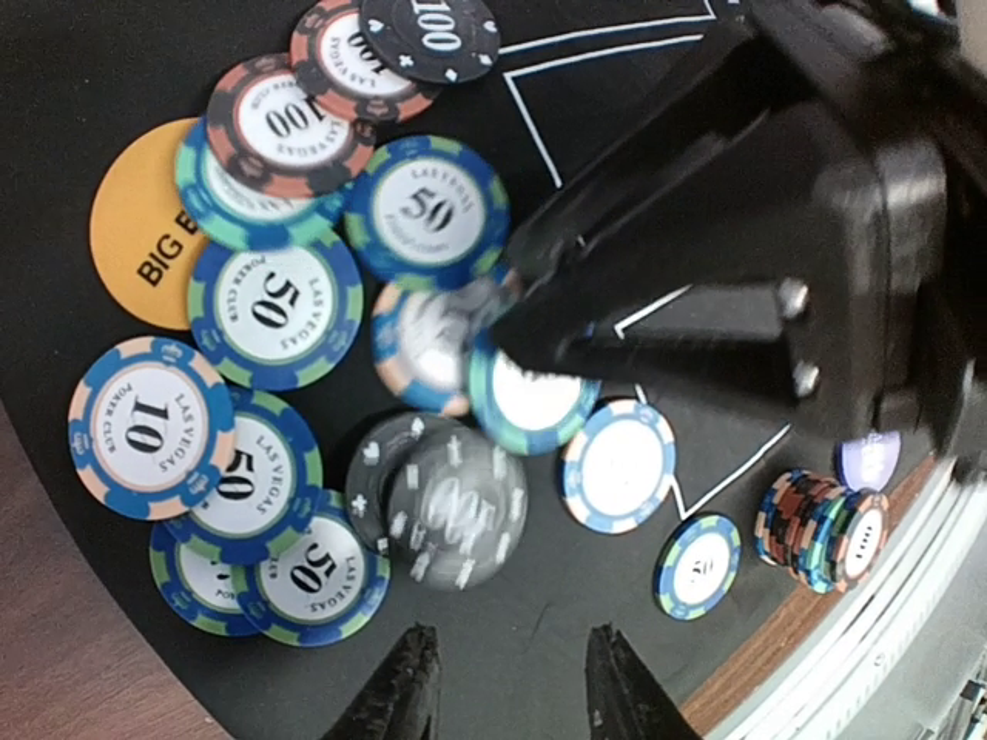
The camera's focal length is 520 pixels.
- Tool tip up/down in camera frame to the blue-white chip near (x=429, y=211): up
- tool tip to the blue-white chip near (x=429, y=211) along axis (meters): 0.059
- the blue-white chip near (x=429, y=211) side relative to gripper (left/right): left
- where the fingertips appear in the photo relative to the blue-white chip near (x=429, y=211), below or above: below
